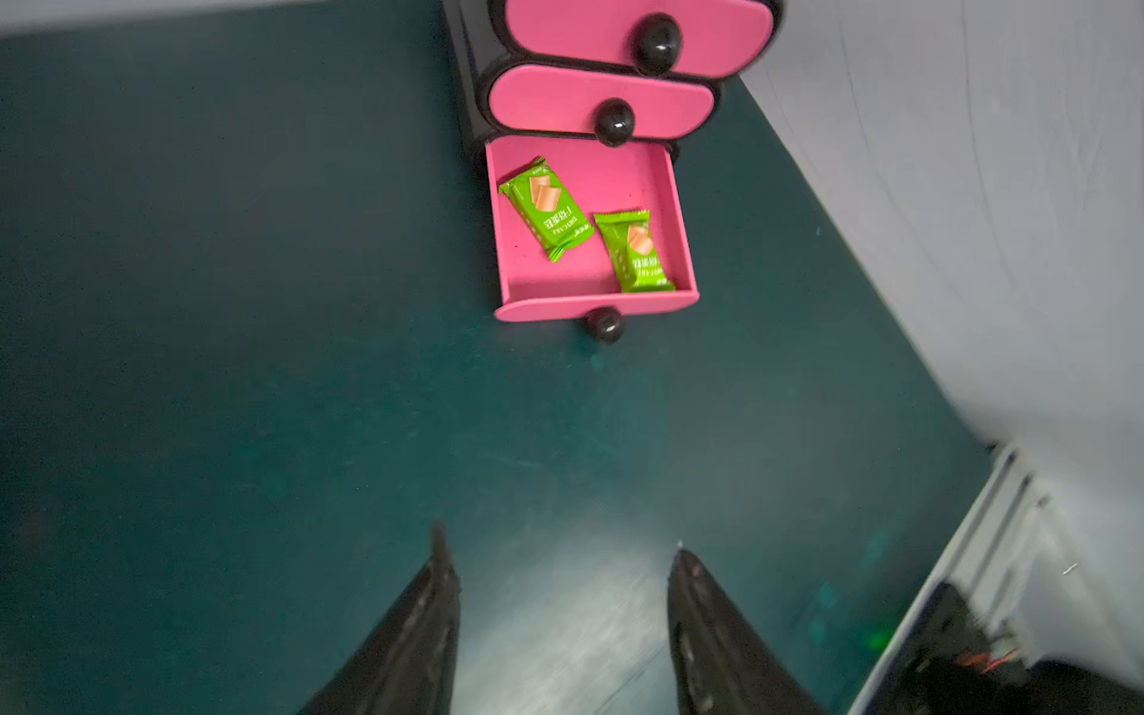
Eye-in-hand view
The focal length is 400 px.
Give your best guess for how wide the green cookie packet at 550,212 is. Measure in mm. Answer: roughly 44 mm
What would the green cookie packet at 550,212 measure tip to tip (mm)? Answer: roughly 72 mm
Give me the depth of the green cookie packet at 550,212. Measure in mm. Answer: roughly 327 mm
